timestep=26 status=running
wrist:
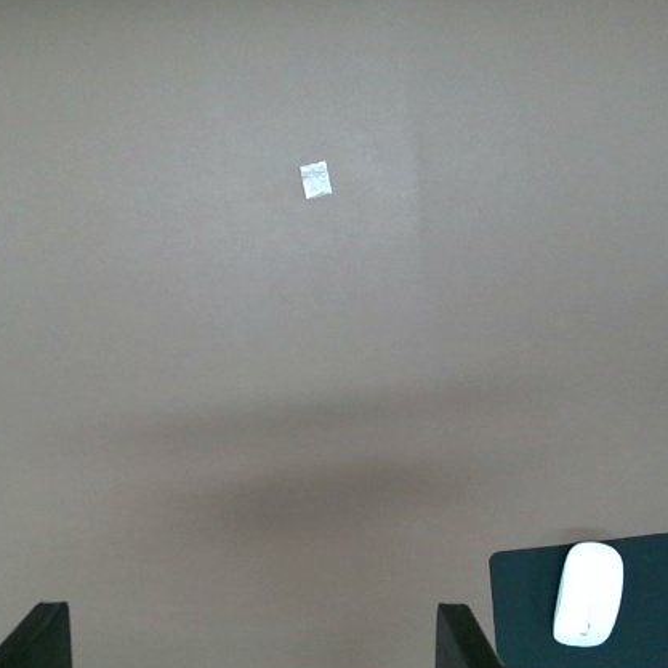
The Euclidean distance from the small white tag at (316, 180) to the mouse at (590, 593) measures 48.7 cm.
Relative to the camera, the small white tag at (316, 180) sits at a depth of 56.8 cm.
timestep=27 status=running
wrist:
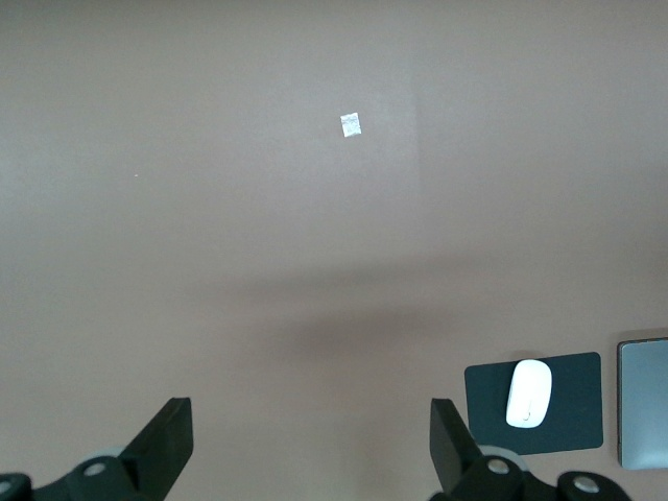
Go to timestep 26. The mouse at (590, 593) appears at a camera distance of 62.0 cm.
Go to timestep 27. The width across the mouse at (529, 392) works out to 6.1 cm.
